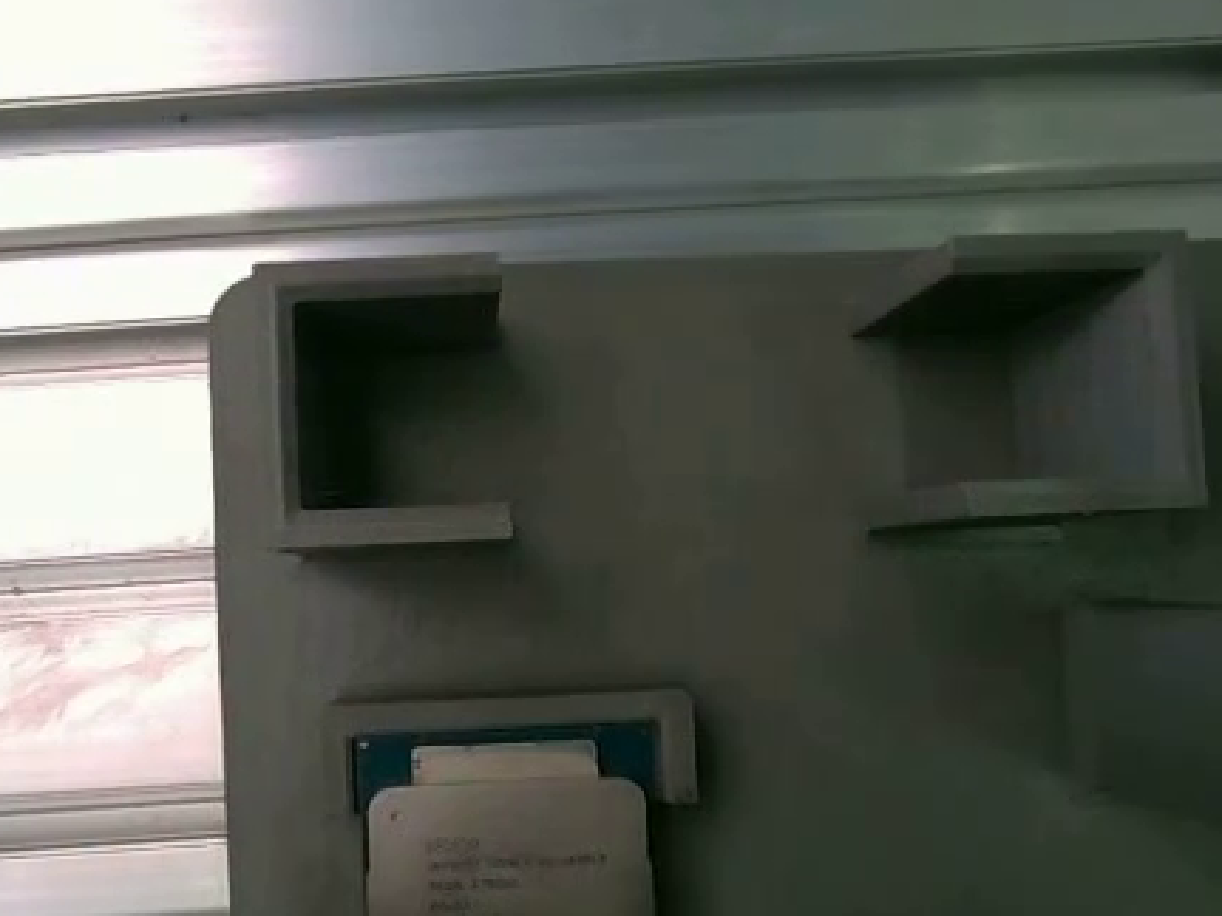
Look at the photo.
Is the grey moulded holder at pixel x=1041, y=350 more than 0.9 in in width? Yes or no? yes
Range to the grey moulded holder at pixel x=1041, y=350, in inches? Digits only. 7.0
